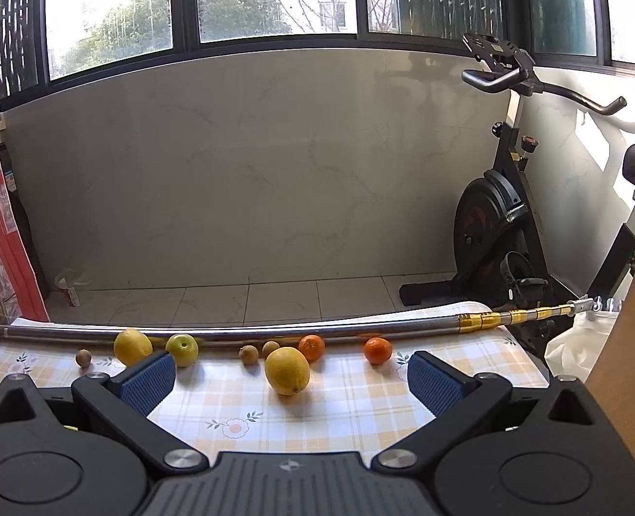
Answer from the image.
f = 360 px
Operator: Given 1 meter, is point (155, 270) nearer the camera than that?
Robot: no
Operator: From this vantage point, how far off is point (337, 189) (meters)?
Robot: 1.450 meters
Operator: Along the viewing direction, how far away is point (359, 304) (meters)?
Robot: 1.459 meters
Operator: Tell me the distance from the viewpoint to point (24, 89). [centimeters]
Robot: 121.2 centimeters
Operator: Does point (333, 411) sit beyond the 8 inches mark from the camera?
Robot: yes
